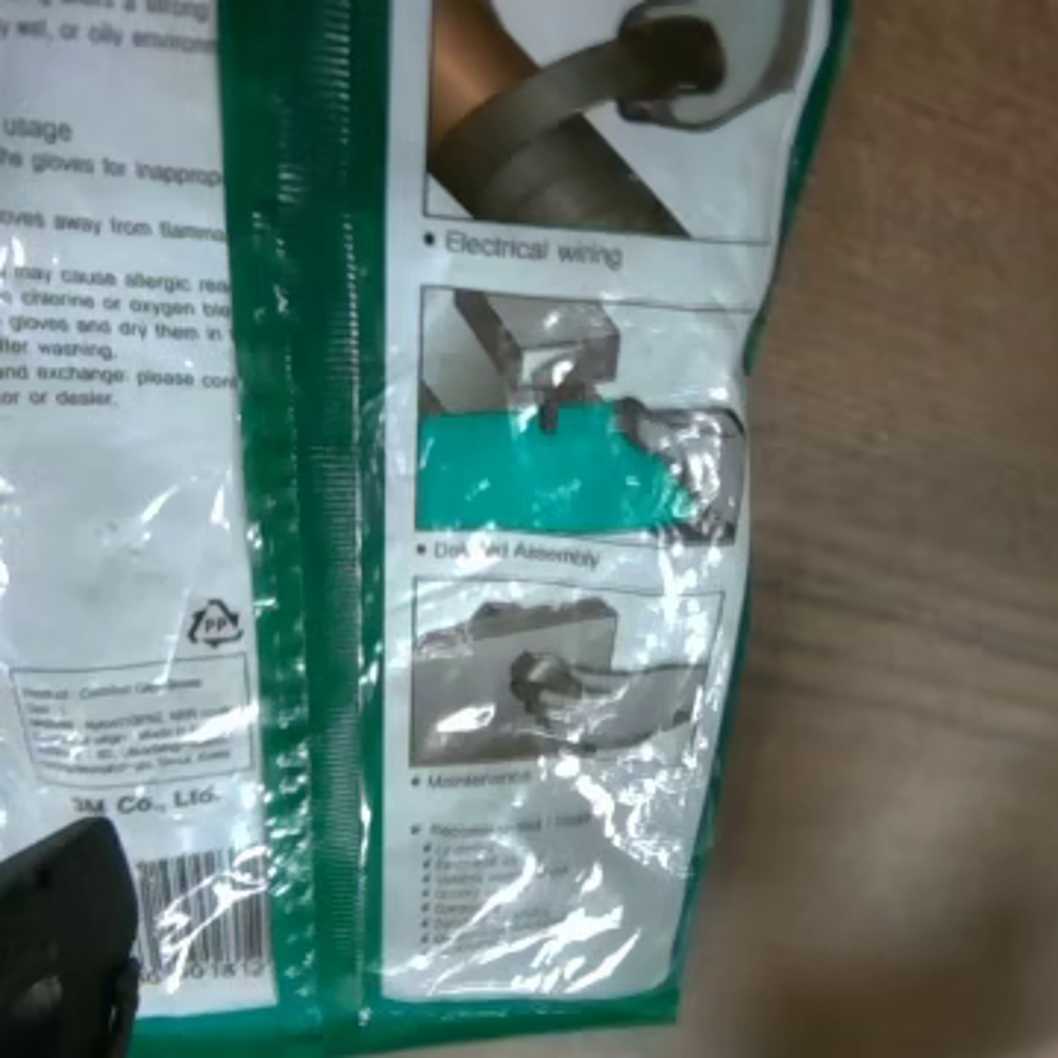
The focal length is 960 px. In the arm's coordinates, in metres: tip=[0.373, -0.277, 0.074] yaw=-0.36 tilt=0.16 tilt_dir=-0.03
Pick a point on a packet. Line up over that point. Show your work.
Packet: pixel (315, 459)
Where the gripper would land: (543, 582)
Gap right in the image: about -0.032 m
Gap up in the image: about 0.023 m
Image right, in the arm's axes = (cos(yaw), sin(yaw)) = (cos(-0.36), sin(-0.36)) = (0.936, -0.352)
Image up, in the arm's axes = (-sin(yaw), cos(yaw)) = (0.352, 0.936)
Move = gap right * image right + gap up * image up = -0.032 * (0.936, -0.352) + 0.023 * (0.352, 0.936) = (-0.022, 0.033) m
Target = tip + move = (0.373, -0.277) + (-0.022, 0.033) = (0.351, -0.244) m
Length of the move = sqrt((-0.022)^2 + 0.033^2) = 0.040 m
Lined up already (within 0.02 m)? 0.040 >= 0.02, so no
